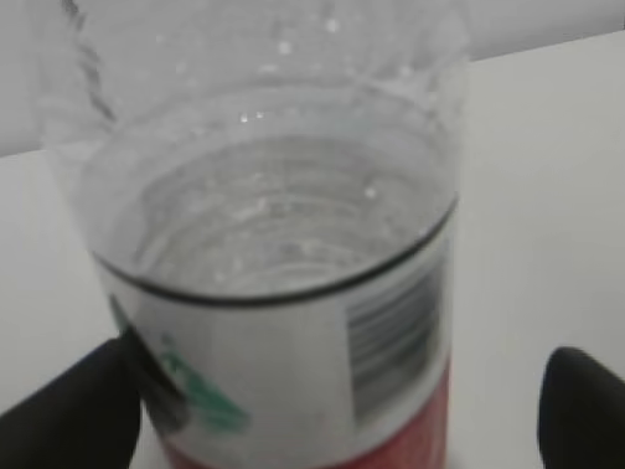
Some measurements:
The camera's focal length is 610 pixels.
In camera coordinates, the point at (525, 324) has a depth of 22.7 centimeters.
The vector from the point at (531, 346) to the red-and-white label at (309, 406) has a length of 15.3 centimeters.
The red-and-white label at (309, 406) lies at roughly 8.7 centimeters from the camera.
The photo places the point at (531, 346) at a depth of 21.8 centimeters.
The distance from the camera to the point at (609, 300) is 23.2 centimeters.
